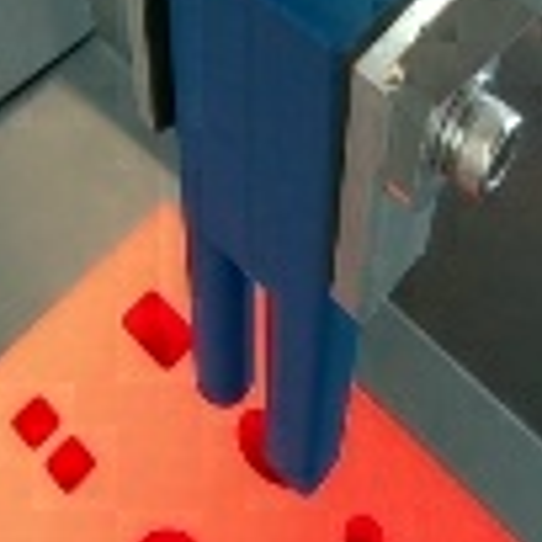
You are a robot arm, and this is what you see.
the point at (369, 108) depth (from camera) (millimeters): 112
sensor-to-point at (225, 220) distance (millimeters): 154
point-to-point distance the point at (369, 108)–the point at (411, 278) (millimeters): 372
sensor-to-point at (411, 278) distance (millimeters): 478
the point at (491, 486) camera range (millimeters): 439
